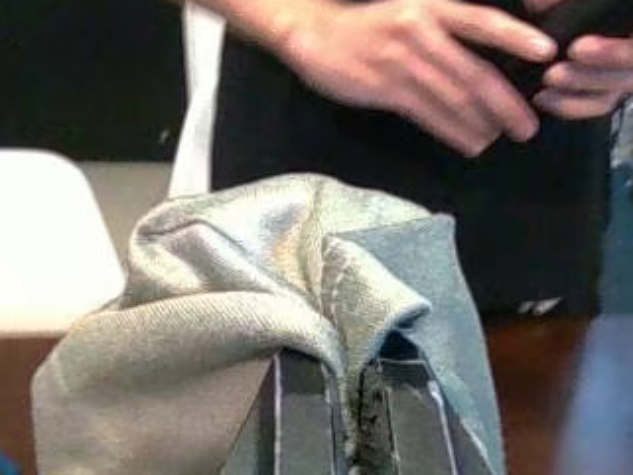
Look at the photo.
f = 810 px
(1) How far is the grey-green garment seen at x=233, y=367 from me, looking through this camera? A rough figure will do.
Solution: 12 centimeters.
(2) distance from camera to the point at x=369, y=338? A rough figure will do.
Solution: 10 centimeters.
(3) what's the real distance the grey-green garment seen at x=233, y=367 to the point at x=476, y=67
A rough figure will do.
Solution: 39 centimeters.
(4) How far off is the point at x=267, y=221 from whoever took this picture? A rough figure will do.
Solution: 14 centimeters.
